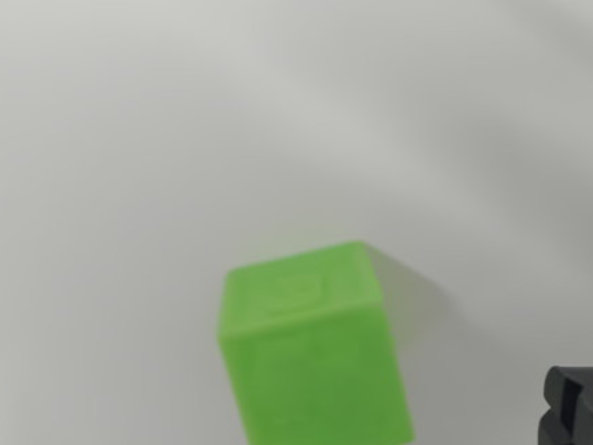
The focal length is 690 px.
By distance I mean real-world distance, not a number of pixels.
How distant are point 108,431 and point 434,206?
157 millimetres

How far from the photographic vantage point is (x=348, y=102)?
0.797ft

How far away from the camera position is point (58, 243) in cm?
25.6

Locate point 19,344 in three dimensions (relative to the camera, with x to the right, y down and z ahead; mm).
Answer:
(-107, 47, 268)

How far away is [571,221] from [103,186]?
0.562 feet

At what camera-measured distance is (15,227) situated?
10.00 inches

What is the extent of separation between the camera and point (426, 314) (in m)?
0.268

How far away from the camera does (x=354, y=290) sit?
0.215 metres

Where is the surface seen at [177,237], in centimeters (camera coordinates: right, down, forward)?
(-4.4, 0.6, 25.6)

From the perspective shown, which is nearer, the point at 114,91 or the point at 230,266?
the point at 114,91

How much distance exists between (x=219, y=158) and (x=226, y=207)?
0.061 ft

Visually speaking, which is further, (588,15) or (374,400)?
(588,15)

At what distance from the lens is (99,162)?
0.247 m

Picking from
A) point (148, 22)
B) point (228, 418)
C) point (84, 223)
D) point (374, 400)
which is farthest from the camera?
point (228, 418)

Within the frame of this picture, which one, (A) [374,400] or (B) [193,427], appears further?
(B) [193,427]

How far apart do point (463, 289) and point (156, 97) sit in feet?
0.439

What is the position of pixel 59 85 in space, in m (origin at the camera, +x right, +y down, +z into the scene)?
(-0.082, -0.048, 0.239)

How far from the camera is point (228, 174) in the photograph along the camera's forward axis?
0.819 feet

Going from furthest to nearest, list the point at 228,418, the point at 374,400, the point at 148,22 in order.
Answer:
1. the point at 228,418
2. the point at 148,22
3. the point at 374,400

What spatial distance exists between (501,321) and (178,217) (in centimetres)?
12.9

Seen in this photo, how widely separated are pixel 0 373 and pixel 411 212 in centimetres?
17.0

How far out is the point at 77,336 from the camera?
268 millimetres

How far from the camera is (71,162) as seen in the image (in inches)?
9.73
